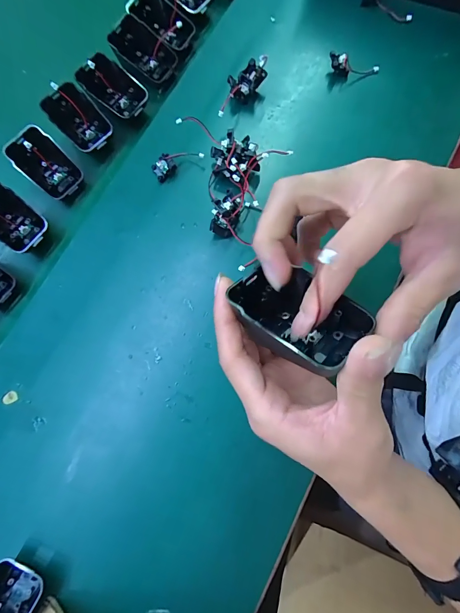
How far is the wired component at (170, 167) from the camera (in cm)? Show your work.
Endpoints: (158, 182), (203, 153)
True span: about 5.4 cm
Apparent span = sqrt((203 - 158)^2 + (182 - 153)^2) = 54 px
Focal length: about 310 px
Distance from the camera = focal length * true span / apparent span = 310 * 5.4 / 54 = 31.0 cm
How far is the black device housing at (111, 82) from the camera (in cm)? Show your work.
Endpoints: (84, 64), (142, 111)
True span: about 8.1 cm
Apparent span = sqrt((142 - 84)^2 + (111 - 64)^2) = 75 px
Distance from the camera = focal length * true span / apparent span = 310 * 8.1 / 75 = 33.5 cm
